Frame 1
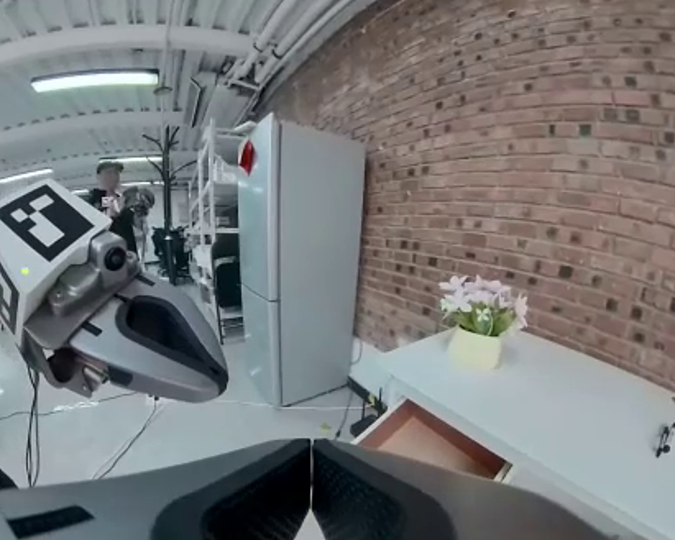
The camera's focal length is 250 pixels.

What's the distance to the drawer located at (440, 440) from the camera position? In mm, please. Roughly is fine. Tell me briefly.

Its depth is about 541 millimeters.

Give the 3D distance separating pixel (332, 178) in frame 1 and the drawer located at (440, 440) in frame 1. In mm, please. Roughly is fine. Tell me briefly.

Approximately 1224 millimeters.

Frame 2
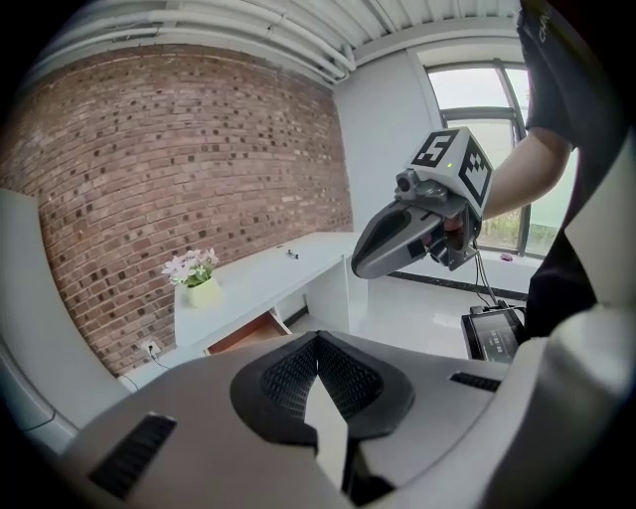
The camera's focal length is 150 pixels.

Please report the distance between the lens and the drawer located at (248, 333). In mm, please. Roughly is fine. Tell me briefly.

Around 594 millimeters.

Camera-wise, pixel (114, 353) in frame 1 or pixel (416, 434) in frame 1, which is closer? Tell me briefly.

The closer one is pixel (114, 353) in frame 1.

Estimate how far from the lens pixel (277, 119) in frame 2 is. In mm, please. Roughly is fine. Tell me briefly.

Roughly 1028 millimeters.

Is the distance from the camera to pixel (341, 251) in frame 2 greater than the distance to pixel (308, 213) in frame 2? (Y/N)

N

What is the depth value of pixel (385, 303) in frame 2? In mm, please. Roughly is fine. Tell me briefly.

Approximately 1434 millimeters.

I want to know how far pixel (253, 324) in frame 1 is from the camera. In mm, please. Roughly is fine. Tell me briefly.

Maybe 1414 millimeters.

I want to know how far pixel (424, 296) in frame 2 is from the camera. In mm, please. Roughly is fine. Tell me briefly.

1398 millimeters.

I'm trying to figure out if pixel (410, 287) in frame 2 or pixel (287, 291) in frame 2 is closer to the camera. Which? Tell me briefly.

Pixel (287, 291) in frame 2.

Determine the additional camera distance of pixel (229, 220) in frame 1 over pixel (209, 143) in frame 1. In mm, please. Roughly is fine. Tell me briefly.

It's 667 millimeters deeper.

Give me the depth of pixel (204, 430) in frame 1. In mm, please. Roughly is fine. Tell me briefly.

Around 1049 millimeters.

